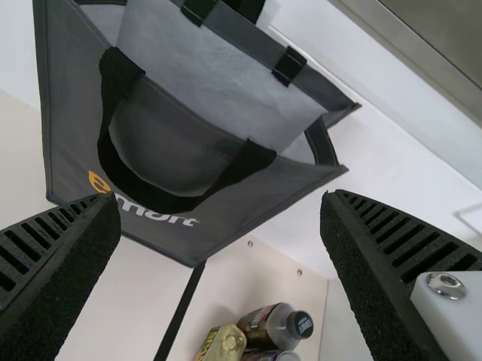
If someone at the camera is told to take the leftmost of the two, which do they pick, the dark strip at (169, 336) or the bottle at (275, 326)?

the dark strip

To keep a tool well away from the dark strip, on which side of the bottle at (275, 326) should it wait, left or right in the image?

right

